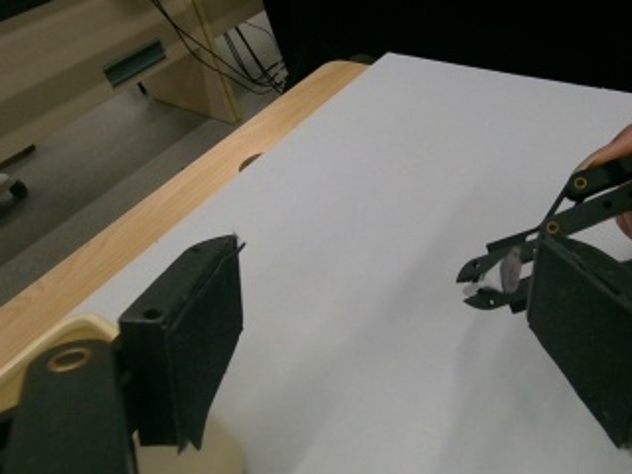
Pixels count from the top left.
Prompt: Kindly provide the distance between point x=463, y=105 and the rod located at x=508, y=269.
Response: Roughly 33.1 cm.

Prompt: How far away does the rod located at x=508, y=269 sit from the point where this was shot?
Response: 18.3 cm.

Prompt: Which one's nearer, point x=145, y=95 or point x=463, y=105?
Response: Point x=463, y=105, by the look of it.

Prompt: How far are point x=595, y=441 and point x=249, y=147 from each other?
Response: They're about 43.4 cm apart.

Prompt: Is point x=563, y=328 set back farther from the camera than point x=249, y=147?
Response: no

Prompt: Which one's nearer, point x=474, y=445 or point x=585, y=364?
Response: Point x=585, y=364 is closest.

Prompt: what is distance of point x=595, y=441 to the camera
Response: 22.2 cm from the camera.

